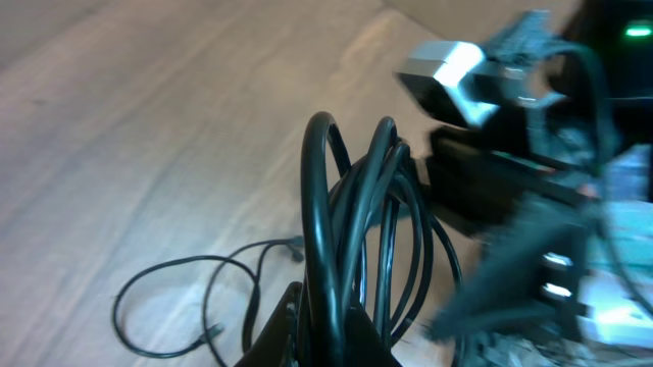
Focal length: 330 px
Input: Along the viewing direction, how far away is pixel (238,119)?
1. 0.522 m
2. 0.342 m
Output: 1
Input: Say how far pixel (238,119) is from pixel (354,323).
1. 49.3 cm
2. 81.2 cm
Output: 1
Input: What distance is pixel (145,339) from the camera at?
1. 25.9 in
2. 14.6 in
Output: 2
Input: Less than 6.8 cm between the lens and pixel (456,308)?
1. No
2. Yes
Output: 1
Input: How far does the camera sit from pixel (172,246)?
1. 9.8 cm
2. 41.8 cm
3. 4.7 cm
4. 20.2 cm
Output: 2
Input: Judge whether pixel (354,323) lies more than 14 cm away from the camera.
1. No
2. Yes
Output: 1
